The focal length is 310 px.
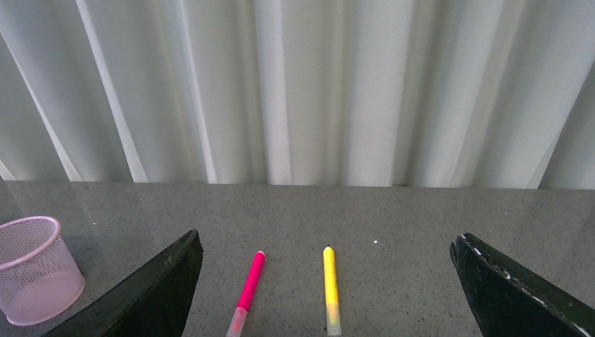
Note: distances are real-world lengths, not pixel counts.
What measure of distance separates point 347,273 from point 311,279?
0.165 feet

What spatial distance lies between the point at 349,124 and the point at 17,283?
52.2 cm

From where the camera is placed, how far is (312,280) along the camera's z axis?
412 millimetres

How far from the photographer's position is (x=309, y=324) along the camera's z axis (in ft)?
1.17

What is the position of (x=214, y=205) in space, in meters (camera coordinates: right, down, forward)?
(-0.159, 0.068, 0.578)

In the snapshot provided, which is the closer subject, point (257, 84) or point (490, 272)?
point (490, 272)

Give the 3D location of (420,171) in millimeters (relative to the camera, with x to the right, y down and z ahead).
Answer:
(248, 5, 628)

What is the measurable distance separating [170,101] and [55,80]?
0.20 meters

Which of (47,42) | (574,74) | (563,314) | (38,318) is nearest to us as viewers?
(563,314)

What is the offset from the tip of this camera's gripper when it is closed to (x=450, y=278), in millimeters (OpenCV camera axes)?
(195, 123, 308)

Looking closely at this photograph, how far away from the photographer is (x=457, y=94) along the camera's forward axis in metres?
0.52

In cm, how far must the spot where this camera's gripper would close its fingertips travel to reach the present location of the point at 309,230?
41.2

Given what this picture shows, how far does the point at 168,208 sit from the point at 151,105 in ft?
0.66

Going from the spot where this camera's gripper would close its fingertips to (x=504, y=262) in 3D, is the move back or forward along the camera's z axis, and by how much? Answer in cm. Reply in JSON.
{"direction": "back", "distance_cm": 2.0}

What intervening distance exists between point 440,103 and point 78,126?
2.305 ft

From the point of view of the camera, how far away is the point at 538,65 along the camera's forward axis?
50.3 centimetres

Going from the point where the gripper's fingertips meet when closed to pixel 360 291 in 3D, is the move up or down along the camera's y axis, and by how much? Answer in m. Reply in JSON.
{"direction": "down", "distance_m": 0.134}

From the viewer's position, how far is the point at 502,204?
22.01 inches

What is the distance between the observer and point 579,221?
510 mm

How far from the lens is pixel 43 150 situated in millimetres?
660

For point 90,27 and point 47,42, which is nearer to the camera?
point 90,27

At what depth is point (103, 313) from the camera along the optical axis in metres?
0.06

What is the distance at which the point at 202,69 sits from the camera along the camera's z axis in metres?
0.52

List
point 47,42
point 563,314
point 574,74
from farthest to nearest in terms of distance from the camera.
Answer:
point 47,42 > point 574,74 > point 563,314

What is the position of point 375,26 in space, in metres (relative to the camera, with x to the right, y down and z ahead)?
(0.118, -0.222, 0.476)

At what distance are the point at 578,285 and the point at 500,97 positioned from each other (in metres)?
0.33
